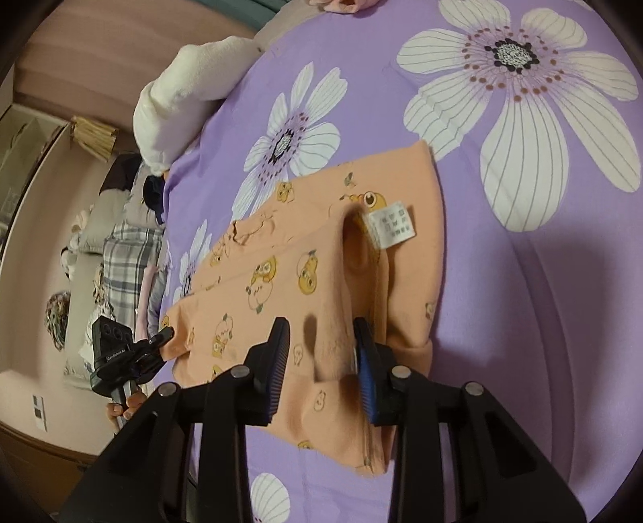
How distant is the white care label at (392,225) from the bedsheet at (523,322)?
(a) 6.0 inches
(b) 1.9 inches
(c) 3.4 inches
(c)
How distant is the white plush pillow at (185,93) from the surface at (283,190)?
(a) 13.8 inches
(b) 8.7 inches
(a)
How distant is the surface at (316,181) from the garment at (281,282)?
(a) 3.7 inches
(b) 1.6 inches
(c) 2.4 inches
(a)
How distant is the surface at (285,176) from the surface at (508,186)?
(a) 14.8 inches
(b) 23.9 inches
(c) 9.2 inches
(c)
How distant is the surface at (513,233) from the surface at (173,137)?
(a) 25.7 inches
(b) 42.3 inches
(a)
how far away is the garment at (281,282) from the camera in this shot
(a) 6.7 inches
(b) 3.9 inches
(a)
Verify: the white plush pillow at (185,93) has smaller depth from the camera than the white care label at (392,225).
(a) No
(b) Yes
(a)
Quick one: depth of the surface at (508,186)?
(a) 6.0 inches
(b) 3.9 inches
(b)
